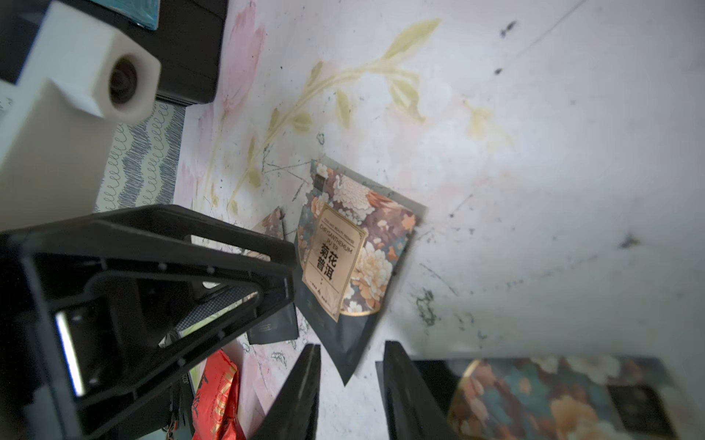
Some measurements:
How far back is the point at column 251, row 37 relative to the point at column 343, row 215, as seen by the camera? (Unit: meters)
0.113 metres

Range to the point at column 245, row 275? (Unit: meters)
0.100 metres

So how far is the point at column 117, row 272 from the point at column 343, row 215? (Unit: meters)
0.094 metres

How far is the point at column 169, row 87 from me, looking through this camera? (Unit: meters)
0.293 metres

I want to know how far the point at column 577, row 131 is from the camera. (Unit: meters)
0.072 metres

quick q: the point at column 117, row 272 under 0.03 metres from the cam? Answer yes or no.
no

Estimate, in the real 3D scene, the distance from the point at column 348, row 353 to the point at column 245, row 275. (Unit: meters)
0.067 metres

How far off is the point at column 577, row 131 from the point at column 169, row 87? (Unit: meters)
0.376 metres

